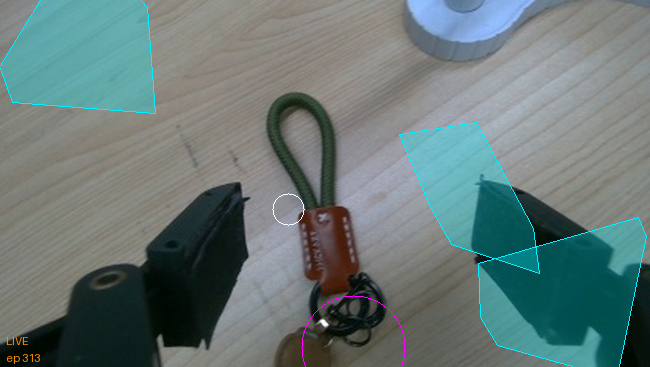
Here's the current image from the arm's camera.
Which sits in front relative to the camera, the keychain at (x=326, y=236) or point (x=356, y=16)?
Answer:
keychain at (x=326, y=236)
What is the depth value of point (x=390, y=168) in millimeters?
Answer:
168
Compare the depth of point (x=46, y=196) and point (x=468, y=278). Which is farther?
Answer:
point (x=46, y=196)
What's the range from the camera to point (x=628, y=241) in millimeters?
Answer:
146
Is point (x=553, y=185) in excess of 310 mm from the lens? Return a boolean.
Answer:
False
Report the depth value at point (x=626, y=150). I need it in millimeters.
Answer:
154
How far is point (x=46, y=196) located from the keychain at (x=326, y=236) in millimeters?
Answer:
168
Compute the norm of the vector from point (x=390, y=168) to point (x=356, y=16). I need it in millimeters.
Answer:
93
